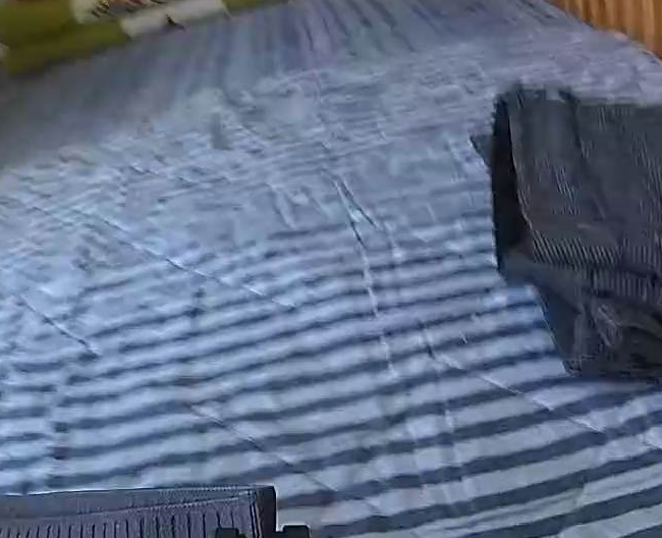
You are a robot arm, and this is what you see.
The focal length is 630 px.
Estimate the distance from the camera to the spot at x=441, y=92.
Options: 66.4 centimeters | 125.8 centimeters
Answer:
66.4 centimeters
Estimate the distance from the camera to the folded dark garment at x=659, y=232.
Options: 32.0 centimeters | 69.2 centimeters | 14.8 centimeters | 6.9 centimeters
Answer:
32.0 centimeters
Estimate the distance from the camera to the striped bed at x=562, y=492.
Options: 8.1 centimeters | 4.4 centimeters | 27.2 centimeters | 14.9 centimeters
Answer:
27.2 centimeters
